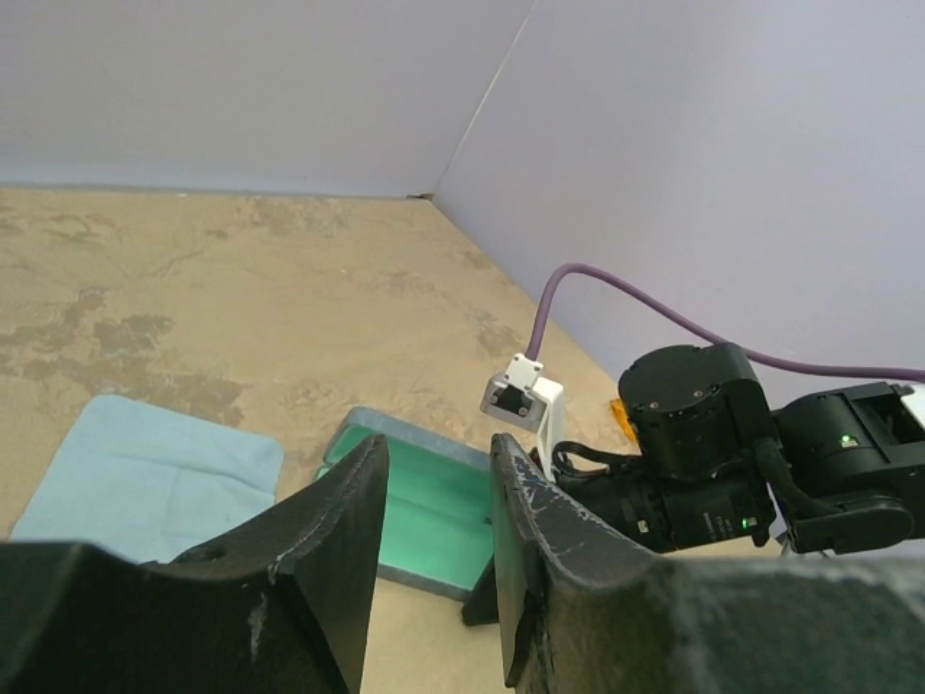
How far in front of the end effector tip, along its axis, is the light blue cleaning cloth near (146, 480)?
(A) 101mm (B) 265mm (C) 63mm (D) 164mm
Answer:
(A) 101mm
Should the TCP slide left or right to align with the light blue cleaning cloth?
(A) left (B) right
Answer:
(A) left
